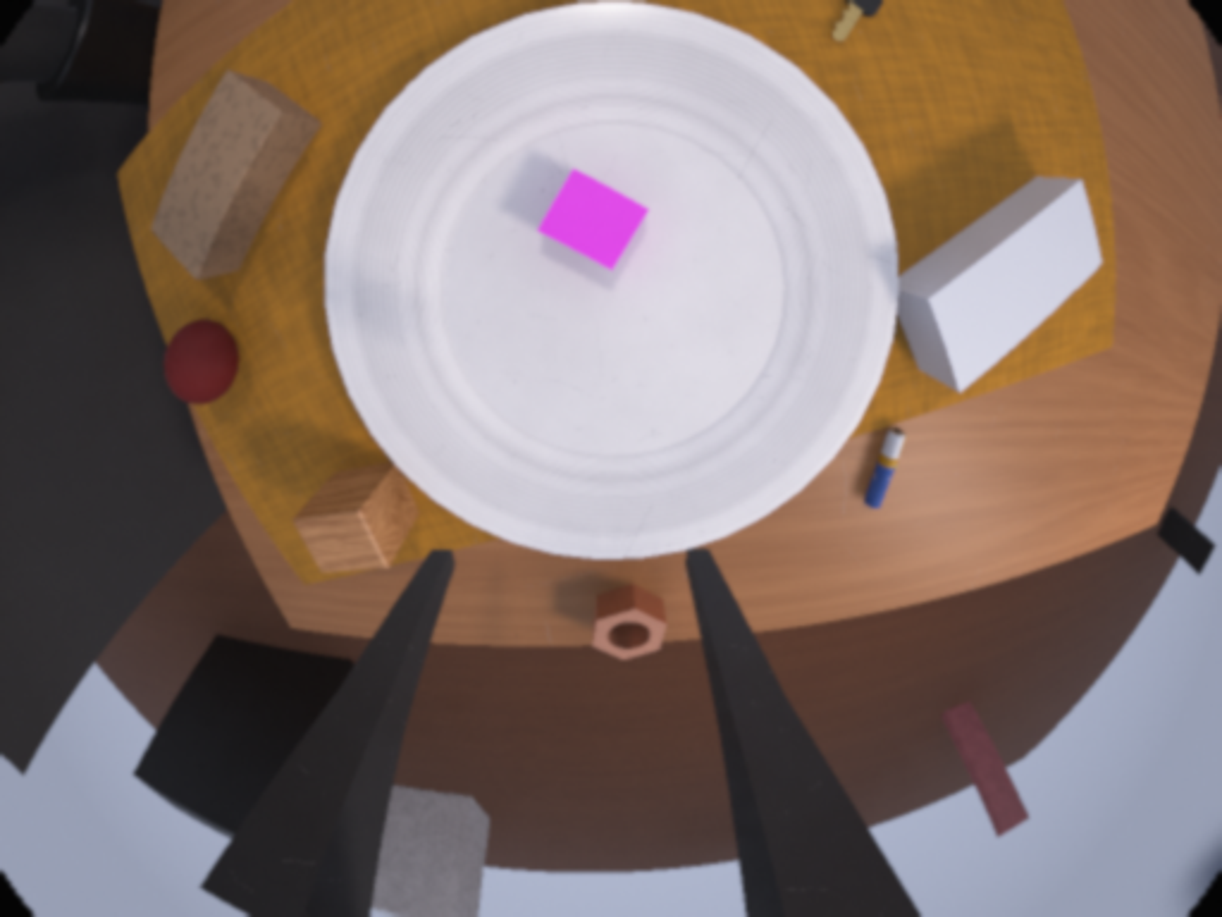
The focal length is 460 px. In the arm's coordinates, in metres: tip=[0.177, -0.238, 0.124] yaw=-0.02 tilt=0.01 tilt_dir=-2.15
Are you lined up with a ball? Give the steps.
Ball: pixel (201, 361)
Spot straight below the gripper: (579, 433)
Offset right in the picture ≈ -0.172 m
Offset up in the picture ≈ 0.056 m
Picture right, in the arm's axes = (cos(yaw), sin(yaw)) = (cos(-0.02), sin(-0.02)) = (1.000, -0.020)
Picture up, in the arm's axes = (-sin(yaw), cos(yaw)) = (0.020, 1.000)
Move = offset right × picture right + offset up × picture up = -0.172 × (1.000, -0.020) + 0.056 × (0.020, 1.000) = (-0.171, 0.059) m
New position = tip + move = (0.177, -0.238) + (-0.171, 0.059) = (0.006, -0.179) m
Length of the move = √((-0.171)² + 0.059²) = 0.181 m
Lined up (within 0.02 m)? 0.181 ≥ 0.02, so no
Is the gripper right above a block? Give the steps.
Block: pixel (593, 218)
Spot straight below the gripper: (579, 433)
Offset right in the picture ≈ 0.008 m
Offset up in the picture ≈ 0.090 m
Picture right, in the arm's axes = (cos(yaw), sin(yaw)) = (cos(-0.02), sin(-0.02)) = (1.000, -0.020)
Picture up, in the arm's axes = (-sin(yaw), cos(yaw)) = (0.020, 1.000)
Move = offset right × picture right + offset up × picture up = 0.008 × (1.000, -0.020) + 0.090 × (0.020, 1.000) = (0.010, 0.090) m
New position = tip + move = (0.177, -0.238) + (0.010, 0.090) = (0.187, -0.148) m
Length of the move = √(0.010² + 0.090²) = 0.091 m
Lined up (within 0.02 m)? 0.091 ≥ 0.02, so no
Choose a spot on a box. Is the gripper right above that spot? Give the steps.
Box: pixel (230, 173)
Spot straight below the gripper: (579, 433)
Offset right in the picture ≈ -0.140 m
Offset up in the picture ≈ 0.133 m
Picture right, in the arm's axes = (cos(yaw), sin(yaw)) = (cos(-0.02), sin(-0.02)) = (1.000, -0.020)
Picture up, in the arm's axes = (-sin(yaw), cos(yaw)) = (0.020, 1.000)
Move = offset right × picture right + offset up × picture up = -0.140 × (1.000, -0.020) + 0.133 × (0.020, 1.000) = (-0.137, 0.136) m
New position = tip + move = (0.177, -0.238) + (-0.137, 0.136) = (0.040, -0.102) m
Length of the move = √((-0.137)² + 0.136²) = 0.193 m
Lined up (within 0.02 m)? 0.193 ≥ 0.02, so no
